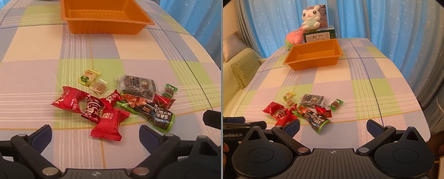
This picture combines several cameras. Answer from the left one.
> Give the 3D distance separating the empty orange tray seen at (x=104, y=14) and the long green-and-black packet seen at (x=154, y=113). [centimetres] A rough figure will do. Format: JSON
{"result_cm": 41}
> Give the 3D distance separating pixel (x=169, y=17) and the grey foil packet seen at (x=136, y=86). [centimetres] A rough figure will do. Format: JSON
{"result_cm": 55}
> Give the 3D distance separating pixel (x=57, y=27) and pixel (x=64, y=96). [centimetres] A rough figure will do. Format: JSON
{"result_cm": 28}
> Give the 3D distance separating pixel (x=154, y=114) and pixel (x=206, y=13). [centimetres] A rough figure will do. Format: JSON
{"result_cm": 103}
